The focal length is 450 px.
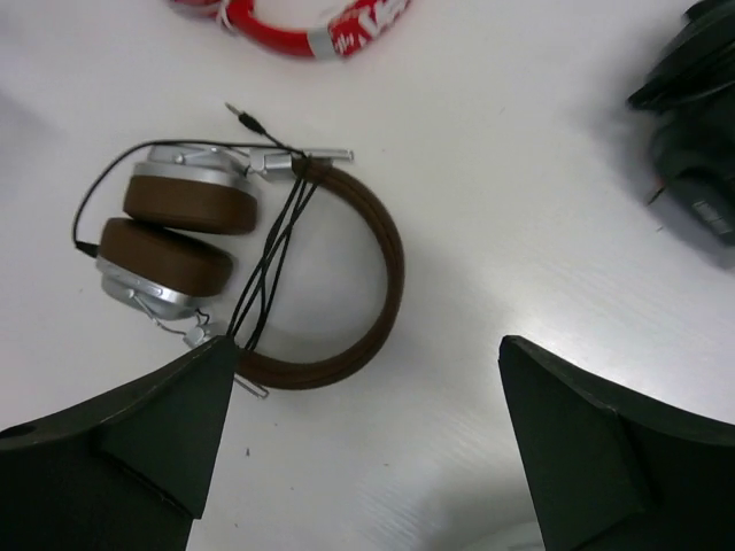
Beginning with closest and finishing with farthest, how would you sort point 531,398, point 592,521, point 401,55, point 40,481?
point 40,481
point 592,521
point 531,398
point 401,55

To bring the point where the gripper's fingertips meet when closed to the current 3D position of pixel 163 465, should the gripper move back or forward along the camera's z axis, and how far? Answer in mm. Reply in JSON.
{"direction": "back", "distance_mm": 52}

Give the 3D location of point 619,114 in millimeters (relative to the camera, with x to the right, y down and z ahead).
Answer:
(155, -106, 285)

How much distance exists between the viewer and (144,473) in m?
0.09

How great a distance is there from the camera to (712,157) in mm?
215

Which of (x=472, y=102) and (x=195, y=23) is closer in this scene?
(x=472, y=102)

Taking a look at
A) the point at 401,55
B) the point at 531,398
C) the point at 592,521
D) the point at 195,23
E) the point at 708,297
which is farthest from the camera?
the point at 195,23

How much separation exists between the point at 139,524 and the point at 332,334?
219mm

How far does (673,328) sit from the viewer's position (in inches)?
10.70

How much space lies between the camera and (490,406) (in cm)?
28.6

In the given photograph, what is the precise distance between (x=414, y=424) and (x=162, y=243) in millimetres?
189

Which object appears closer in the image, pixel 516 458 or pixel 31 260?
pixel 516 458

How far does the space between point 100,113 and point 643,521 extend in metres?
0.41

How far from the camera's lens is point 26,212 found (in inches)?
13.76

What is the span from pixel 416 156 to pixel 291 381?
169mm

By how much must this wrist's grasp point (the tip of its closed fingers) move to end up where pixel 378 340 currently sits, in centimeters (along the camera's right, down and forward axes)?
(0.4, 1.6, 13.7)

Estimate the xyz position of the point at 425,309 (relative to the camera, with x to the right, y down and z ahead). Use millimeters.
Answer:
(32, 18, 296)

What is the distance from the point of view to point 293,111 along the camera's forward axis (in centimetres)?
31.9

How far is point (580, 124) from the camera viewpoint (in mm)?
288

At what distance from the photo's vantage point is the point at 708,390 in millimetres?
267

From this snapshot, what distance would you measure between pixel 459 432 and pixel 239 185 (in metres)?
0.20

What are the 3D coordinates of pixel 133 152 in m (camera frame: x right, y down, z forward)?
(-0.182, -0.097, 0.338)

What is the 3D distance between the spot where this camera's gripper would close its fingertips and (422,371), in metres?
0.15

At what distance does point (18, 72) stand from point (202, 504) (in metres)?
0.41

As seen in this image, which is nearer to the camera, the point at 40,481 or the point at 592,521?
the point at 40,481

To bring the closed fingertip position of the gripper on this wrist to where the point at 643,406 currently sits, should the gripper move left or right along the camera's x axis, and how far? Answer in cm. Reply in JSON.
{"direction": "right", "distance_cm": 5.5}

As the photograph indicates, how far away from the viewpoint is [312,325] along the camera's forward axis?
1.008 ft
